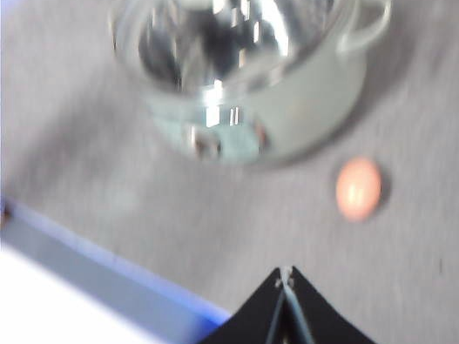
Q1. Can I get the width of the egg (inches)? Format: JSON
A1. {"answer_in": 1.6}

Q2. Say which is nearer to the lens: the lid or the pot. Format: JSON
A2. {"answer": "pot"}

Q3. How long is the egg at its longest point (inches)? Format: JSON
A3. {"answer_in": 2.5}

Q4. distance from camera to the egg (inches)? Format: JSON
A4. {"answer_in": 14.7}

